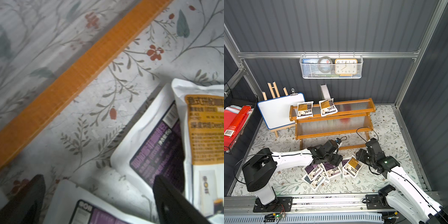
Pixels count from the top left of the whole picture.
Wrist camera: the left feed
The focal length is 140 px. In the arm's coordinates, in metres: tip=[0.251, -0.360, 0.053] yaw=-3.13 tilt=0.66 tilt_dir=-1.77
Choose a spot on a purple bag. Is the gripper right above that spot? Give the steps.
Purple bag: at (93, 213)
Going straight down, the gripper lands at: (91, 165)
Gap right in the image ≈ 0.001 m
Gap up in the image ≈ -0.032 m
Image right, in the arm's axes = (cos(yaw), sin(yaw)) = (cos(-3.13), sin(-3.13)) = (-1.000, -0.012)
Image up, in the arm's axes = (-sin(yaw), cos(yaw)) = (0.012, -1.000)
Move = gap right * image right + gap up * image up = 0.001 * (-1.000, -0.012) + (-0.032) * (0.012, -1.000) = (-0.001, 0.032) m
Target = tip + move = (0.251, -0.360) + (-0.001, 0.032) = (0.250, -0.328) m
Length of the move = sqrt((-0.001)^2 + 0.032^2) = 0.032 m
Lined up (within 0.02 m)? 0.032 >= 0.02, so no
